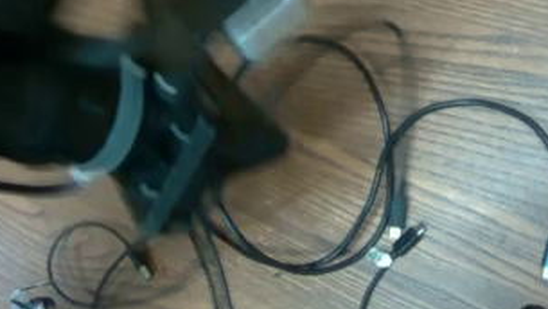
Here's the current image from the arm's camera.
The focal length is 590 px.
Order the point at (180,85) and the point at (297,81) by distance to the camera: which is closest?
The point at (180,85) is the nearer one.

Let me know the depth of the point at (150,141). I need it in millimeters.
About 263 millimetres.

How far is the point at (252,126) from where the picture was taken (millimeters)?
Approximately 303 millimetres.

depth check: the point at (503,247) beyond the point at (132,227)? Reply YES or NO.
NO

How far is the point at (132,227) to the point at (503,247) (millimeters)?
The distance is about 325 millimetres.

Quick one: depth of the point at (92,279) (millimeters)?
Close to 565 millimetres.

What's the as-the-crow-flies distance from the point at (297,81) to the point at (92,279) (millimeters)?
roughly 272 millimetres

